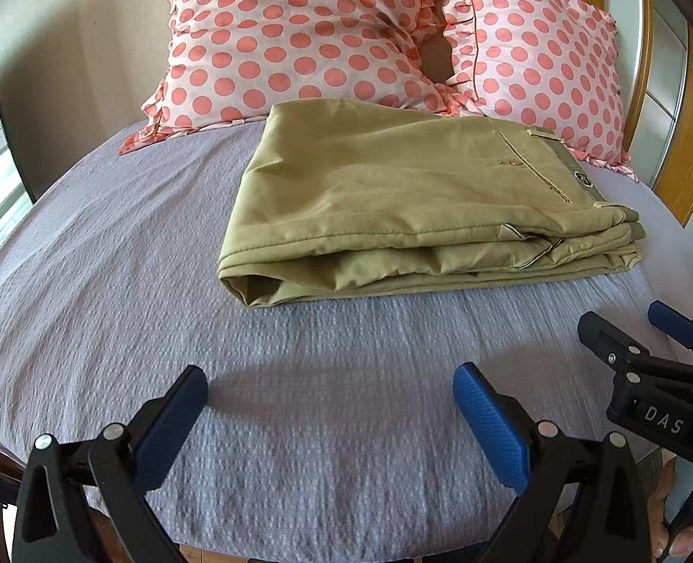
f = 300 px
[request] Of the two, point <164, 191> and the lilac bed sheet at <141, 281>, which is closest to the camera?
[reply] the lilac bed sheet at <141, 281>
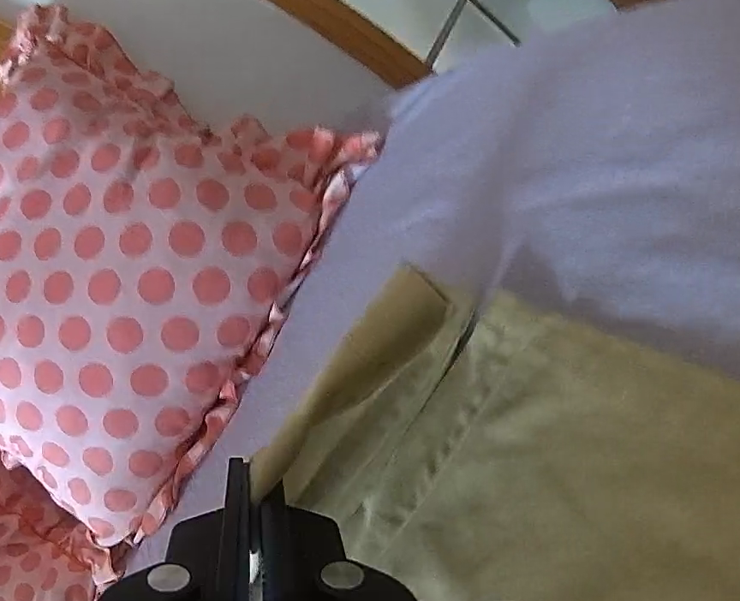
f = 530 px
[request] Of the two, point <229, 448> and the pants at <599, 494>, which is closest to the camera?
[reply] the pants at <599, 494>
